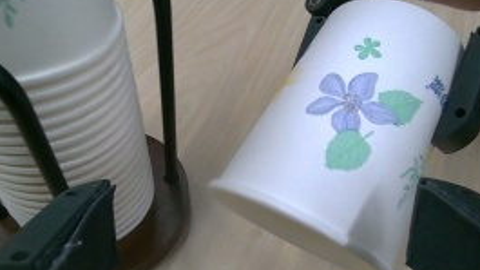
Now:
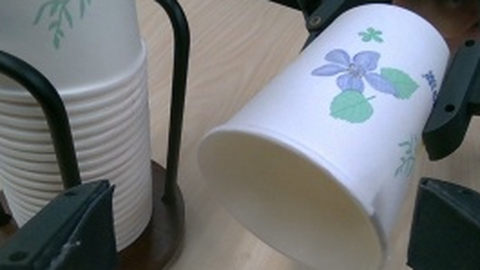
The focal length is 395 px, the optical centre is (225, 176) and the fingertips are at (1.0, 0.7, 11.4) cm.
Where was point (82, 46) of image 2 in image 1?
[40, 21]
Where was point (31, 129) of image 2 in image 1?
[2, 121]
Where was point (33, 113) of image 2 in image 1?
out of view
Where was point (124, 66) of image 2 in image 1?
[96, 40]
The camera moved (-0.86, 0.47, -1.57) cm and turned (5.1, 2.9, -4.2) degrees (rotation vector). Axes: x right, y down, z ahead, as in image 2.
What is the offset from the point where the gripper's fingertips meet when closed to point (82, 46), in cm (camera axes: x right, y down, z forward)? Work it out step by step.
In image 1: (40, 21)
Lens distortion: small
Without the rotation = (40, 21) rotated by (-5.1, -2.9, 4.2) degrees = (32, 44)
Shift in x = 32 - 82 = -50 px
Pixels from centre = 32 - 225 = -193 px
Depth = (focal length * move right - pixels from centre * move ahead) / shift = (395 * (-0.86) - (-193) * (-1.57)) / (-50) = (-339.7 - 303.01) / (-50) = -642.71 / (-50) = 12.9 cm
Right of the camera = (x - centre x) * depth / focal length = (82 - 225) * 12.9 / 395 = -4.7 cm
Down from the camera = (y - centre y) * depth / focal length = (46 - 176) * 12.9 / 395 = -4.2 cm
Offset = (right, down, depth) - fingertips = (-4.7, -4.2, 12.9) - (1.0, 0.7, 11.4) = (-5.7, -4.9, 1.5) cm
Between the fingers? no
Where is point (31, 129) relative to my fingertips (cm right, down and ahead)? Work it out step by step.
In image 1: (2, 121)
Lens distortion: small
Without the rotation = (2, 121) rotated by (-5.1, -2.9, 4.2) degrees = (-19, 138)
Shift in x = -19 - 31 = -50 px
Pixels from centre = -19 - 225 = -244 px
Depth = (focal length * move right - pixels from centre * move ahead) / shift = (395 * (-0.86) - (-244) * (-1.57)) / (-50) = (-339.7 - 383.08) / (-50) = -722.78 / (-50) = 14.5 cm
Right of the camera = (x - centre x) * depth / focal length = (31 - 225) * 14.5 / 395 = -7.1 cm
Down from the camera = (y - centre y) * depth / focal length = (129 - 176) * 14.5 / 395 = -1.7 cm
Offset = (right, down, depth) - fingertips = (-7.1, -1.7, 14.5) - (1.0, 0.7, 11.4) = (-8.1, -2.4, 3.1) cm
Between the fingers? no
